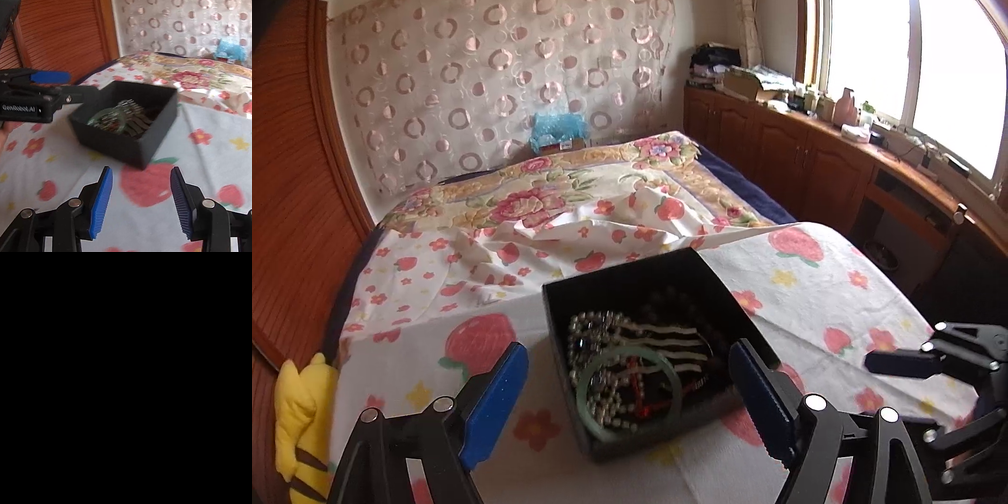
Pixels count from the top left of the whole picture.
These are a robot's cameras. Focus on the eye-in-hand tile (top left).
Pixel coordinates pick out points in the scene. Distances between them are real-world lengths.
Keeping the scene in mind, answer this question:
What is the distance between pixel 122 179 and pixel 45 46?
3.194 feet

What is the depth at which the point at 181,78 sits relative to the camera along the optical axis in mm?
1013

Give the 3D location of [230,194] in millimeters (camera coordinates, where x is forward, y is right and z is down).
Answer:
(154, 121, 81)

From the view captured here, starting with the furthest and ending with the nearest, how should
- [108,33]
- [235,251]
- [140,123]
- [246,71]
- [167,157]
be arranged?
1. [108,33]
2. [246,71]
3. [140,123]
4. [167,157]
5. [235,251]

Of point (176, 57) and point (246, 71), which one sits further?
point (176, 57)

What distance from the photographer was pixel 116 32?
6.867ft

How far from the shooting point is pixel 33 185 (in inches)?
8.52

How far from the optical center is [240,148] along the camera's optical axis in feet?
0.660

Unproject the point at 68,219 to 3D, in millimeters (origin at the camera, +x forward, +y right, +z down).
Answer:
(65, -28, 43)

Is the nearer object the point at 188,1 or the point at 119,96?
the point at 119,96

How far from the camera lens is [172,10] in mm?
1567

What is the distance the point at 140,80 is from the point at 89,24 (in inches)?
24.37

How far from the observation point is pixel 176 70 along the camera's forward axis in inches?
44.33

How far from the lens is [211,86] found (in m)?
0.881

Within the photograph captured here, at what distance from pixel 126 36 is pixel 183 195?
2.390m

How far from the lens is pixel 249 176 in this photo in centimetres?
16.4

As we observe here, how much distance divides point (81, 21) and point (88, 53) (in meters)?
0.260

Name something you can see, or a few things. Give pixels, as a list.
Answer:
- bangle (107, 115)
